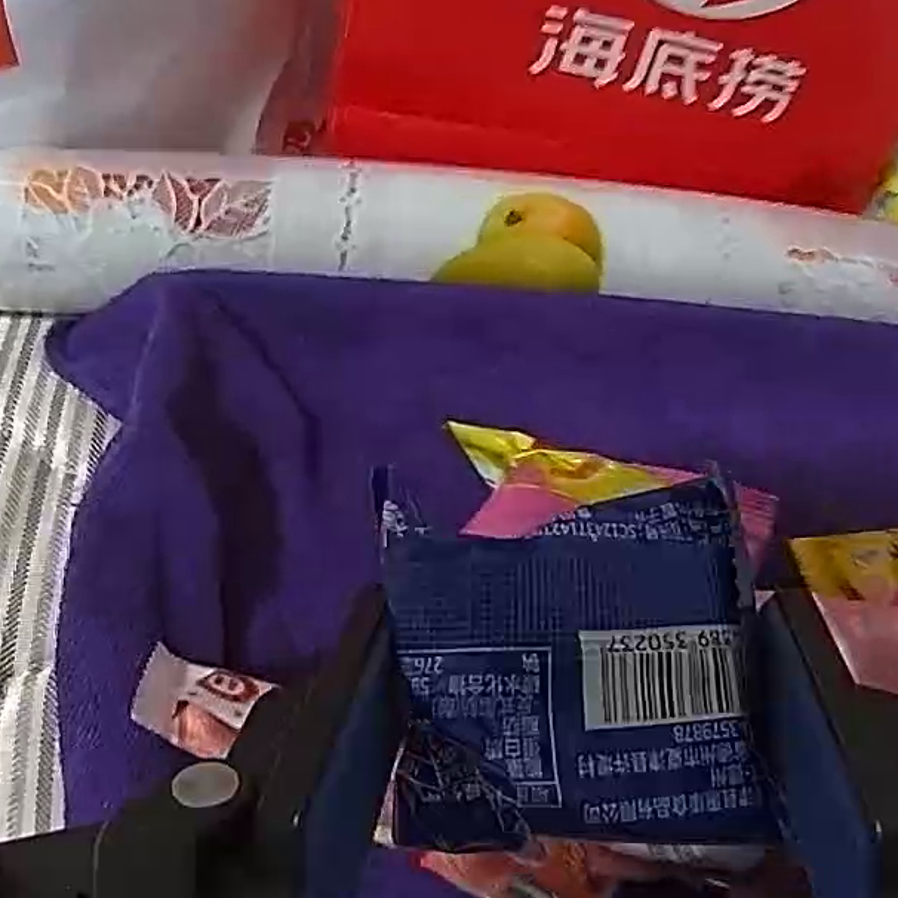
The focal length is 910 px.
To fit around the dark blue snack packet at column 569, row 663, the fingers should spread 4.1 cm.
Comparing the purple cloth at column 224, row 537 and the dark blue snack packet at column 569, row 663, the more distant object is the purple cloth.
